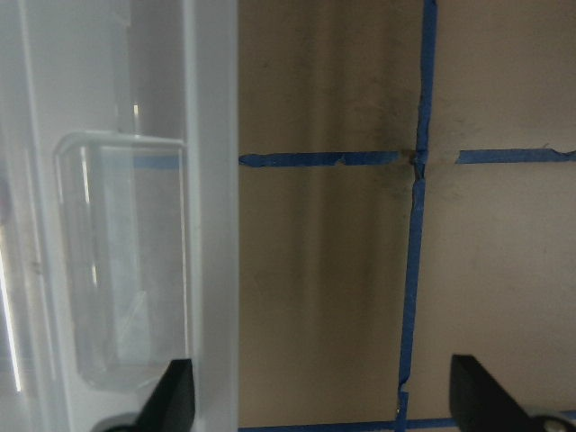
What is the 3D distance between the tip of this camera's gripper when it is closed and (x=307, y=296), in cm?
17.9

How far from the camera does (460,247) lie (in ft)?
1.099

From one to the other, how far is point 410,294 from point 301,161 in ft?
0.469

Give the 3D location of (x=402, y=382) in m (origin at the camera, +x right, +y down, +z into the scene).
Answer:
(0.096, 0.148, 0.364)

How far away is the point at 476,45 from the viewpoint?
296mm

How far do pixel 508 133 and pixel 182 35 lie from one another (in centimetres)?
24.7

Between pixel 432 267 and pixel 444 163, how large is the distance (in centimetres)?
8.5

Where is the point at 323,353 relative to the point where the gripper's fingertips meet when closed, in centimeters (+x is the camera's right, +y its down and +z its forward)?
(1.5, 5.9, 19.3)

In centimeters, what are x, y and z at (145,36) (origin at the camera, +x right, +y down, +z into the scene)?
(-10.0, -12.0, 28.1)

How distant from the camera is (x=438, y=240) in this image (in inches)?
13.09

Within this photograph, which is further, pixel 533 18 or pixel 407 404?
pixel 407 404

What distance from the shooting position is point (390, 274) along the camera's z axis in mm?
337

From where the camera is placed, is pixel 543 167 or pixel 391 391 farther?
pixel 391 391

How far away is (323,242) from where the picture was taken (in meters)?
0.328

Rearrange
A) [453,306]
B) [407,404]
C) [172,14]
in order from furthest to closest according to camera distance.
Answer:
1. [407,404]
2. [453,306]
3. [172,14]

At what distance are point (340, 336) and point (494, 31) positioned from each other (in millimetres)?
261

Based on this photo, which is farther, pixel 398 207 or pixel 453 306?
pixel 453 306

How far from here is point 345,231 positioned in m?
0.326

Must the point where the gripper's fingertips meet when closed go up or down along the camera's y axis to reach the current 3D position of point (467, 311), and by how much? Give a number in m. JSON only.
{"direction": "down", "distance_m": 0.023}

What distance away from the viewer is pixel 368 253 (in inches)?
13.07

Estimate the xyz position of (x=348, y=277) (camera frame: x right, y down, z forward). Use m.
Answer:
(0.045, 0.052, 0.336)

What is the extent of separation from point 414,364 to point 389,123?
207 mm

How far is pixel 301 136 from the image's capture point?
0.306 m

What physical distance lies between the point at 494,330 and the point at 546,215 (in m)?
0.106

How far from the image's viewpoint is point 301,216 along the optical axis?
12.67 inches

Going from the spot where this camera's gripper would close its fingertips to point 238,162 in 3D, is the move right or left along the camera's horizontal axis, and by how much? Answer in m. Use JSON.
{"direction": "left", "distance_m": 0.051}

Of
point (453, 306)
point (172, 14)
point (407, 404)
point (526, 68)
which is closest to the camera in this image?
point (172, 14)
